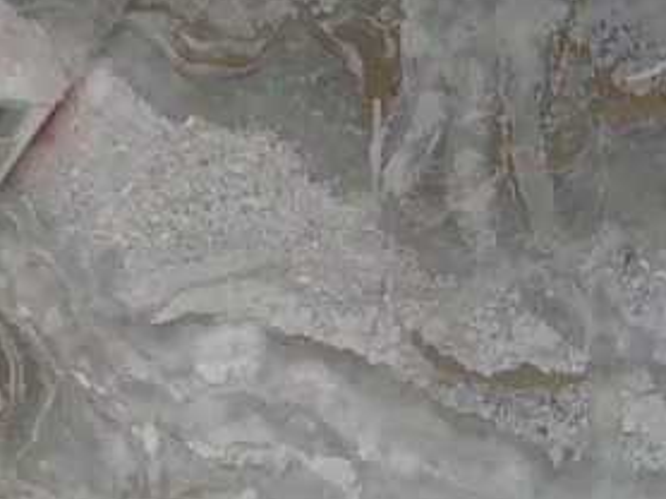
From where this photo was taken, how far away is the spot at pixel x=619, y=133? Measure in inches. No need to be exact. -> 8
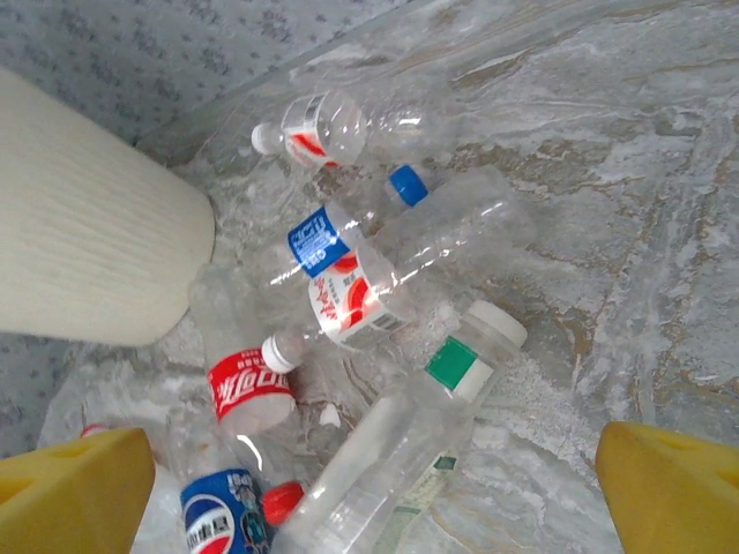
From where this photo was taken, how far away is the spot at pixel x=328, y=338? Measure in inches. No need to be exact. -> 13
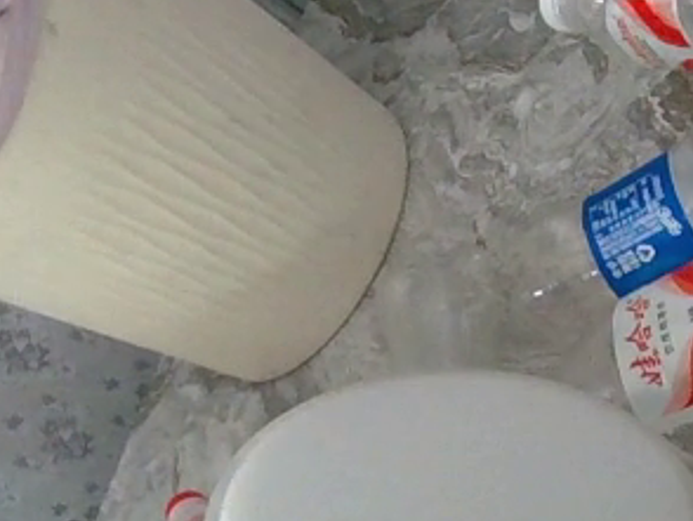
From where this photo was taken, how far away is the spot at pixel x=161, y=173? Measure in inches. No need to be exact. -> 19
